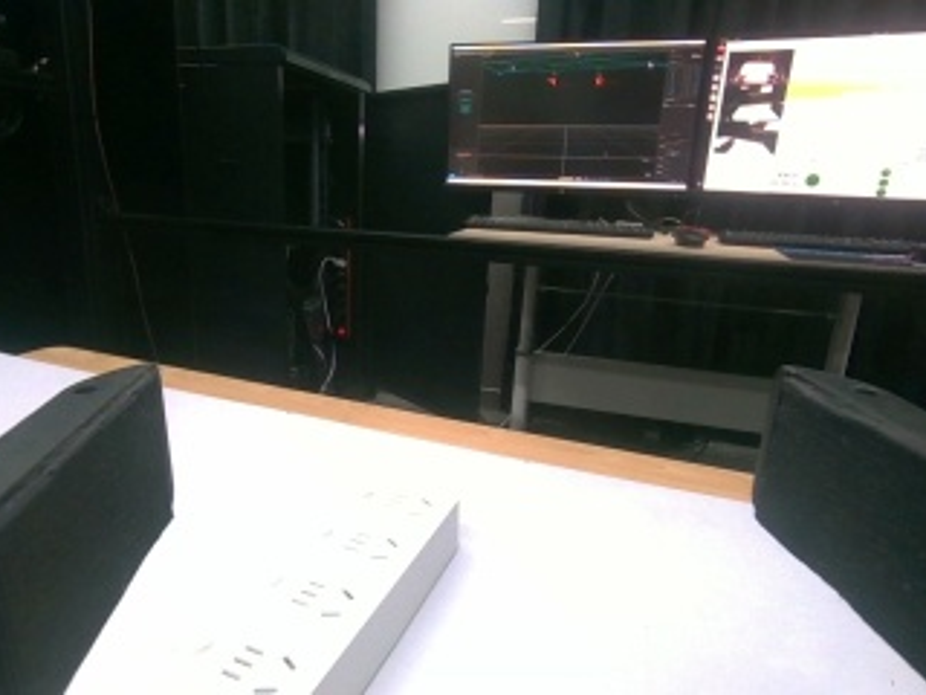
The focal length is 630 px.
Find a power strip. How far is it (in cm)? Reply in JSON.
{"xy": [311, 641], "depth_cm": 23.1}
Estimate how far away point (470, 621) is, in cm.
28.9
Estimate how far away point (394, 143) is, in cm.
220.5
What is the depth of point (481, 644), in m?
0.27
